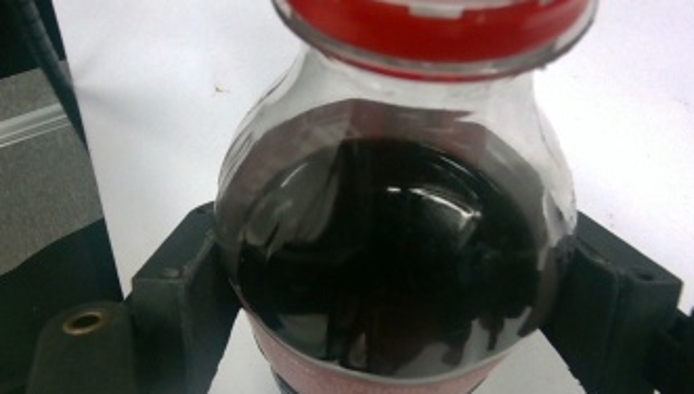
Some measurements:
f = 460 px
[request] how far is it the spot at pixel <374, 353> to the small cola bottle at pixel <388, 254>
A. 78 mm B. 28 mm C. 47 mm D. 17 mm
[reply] D
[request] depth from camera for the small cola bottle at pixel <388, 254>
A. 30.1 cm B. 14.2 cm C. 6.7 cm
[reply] C
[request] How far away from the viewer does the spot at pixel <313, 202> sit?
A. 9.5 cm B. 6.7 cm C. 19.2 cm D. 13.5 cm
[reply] B
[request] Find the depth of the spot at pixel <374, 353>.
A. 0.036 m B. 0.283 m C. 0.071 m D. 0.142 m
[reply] C
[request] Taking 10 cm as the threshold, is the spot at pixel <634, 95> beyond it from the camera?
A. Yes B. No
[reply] A
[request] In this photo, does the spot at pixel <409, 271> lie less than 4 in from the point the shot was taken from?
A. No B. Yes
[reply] B
